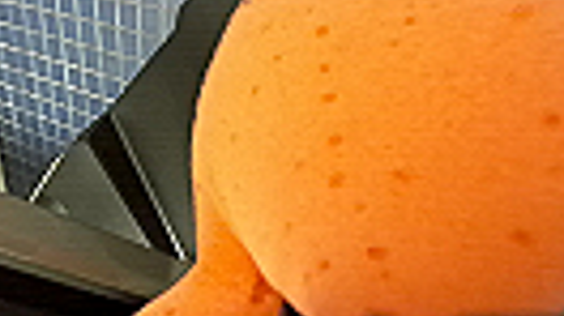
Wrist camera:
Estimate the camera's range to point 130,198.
Roughly 44 cm.

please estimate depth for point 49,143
Roughly 91 cm.

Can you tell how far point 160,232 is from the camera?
Roughly 45 cm.

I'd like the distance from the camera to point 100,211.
Roughly 46 cm.

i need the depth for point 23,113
Roughly 90 cm.

